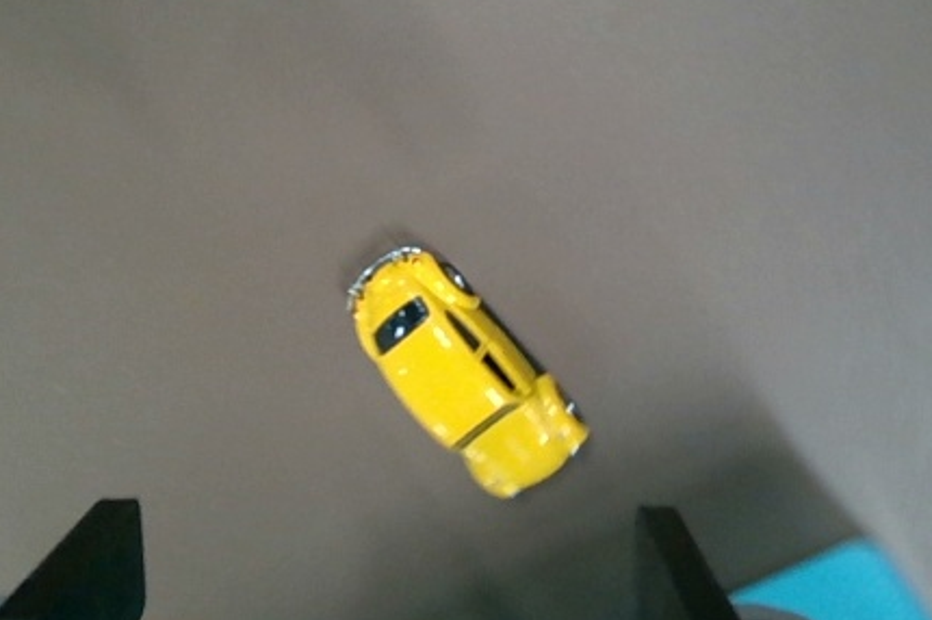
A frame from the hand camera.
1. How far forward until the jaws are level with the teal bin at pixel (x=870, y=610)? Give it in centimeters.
15.0 centimetres
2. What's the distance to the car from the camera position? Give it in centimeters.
31.3 centimetres
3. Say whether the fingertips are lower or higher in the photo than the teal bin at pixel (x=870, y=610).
Higher
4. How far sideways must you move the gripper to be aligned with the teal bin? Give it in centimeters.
17.7 centimetres right
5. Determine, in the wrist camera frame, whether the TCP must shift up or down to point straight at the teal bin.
Down
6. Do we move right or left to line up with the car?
Right
